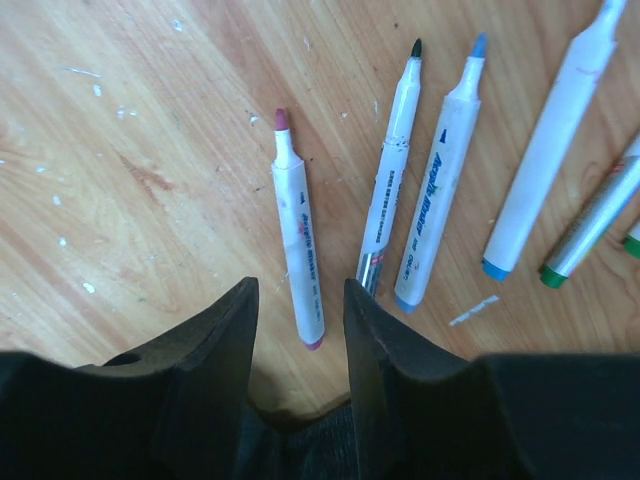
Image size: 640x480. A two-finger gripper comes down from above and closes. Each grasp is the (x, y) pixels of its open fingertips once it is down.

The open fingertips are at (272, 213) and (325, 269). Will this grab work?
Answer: No

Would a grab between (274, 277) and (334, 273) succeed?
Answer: Yes

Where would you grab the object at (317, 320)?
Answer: [[259, 245], [340, 239]]

